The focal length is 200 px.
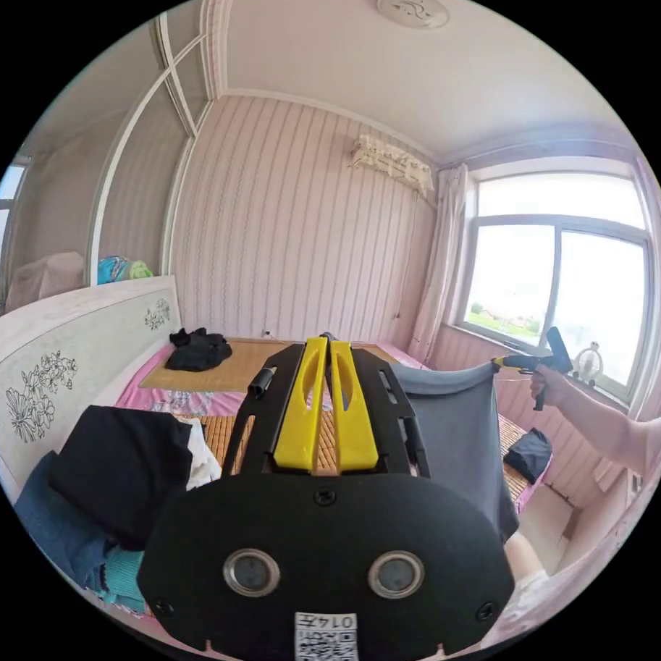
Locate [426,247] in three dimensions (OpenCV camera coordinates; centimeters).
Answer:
(135.2, -117.8, 254.2)

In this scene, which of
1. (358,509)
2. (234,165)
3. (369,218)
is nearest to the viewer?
(358,509)

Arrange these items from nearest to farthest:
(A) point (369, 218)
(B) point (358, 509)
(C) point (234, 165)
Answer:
(B) point (358, 509)
(C) point (234, 165)
(A) point (369, 218)

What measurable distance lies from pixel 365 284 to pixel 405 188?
4.646ft

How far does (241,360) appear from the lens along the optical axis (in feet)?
6.085

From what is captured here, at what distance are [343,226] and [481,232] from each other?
2.064 metres

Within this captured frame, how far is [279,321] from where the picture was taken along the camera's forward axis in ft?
7.677

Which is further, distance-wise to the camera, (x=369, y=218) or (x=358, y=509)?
(x=369, y=218)

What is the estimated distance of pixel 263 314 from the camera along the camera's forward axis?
226.1cm

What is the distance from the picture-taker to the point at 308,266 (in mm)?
2225

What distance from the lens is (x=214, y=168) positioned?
1.524 m

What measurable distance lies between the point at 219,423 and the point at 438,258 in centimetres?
298.3

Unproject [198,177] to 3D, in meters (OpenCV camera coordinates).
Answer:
(-1.389, -1.602, 1.500)

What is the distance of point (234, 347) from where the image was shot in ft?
6.864

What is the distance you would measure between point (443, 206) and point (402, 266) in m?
1.092

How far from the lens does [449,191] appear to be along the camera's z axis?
2.128 metres

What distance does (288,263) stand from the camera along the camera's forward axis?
2151 millimetres

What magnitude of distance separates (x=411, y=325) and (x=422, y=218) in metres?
1.554

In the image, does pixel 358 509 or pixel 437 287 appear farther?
pixel 437 287

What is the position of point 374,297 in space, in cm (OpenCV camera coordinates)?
(57.5, -43.5, 259.3)

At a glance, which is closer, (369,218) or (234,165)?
(234,165)

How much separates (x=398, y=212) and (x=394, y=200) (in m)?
0.167

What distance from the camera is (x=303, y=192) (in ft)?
6.267
